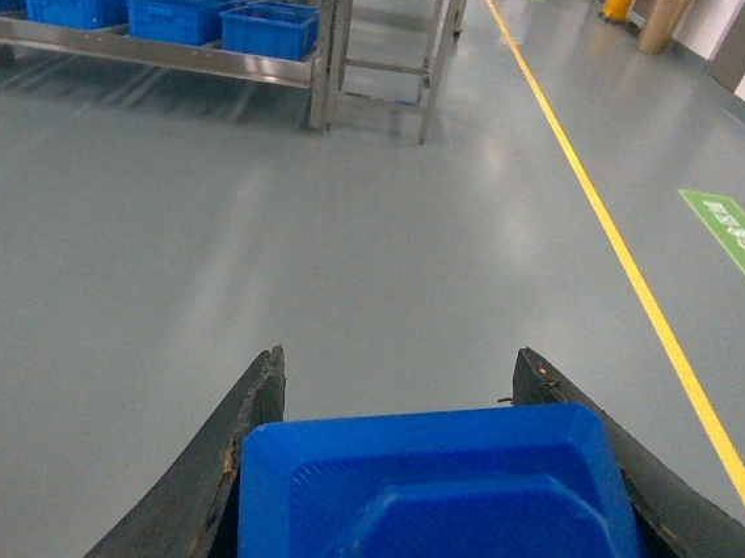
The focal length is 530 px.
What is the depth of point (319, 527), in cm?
6.0
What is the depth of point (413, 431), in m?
0.065
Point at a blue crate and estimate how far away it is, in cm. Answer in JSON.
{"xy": [256, 28], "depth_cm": 218.3}
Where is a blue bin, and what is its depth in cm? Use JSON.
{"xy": [509, 482], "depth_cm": 6.1}
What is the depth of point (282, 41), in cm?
220.5
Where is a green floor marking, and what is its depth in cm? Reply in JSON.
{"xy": [723, 216], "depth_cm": 238.3}
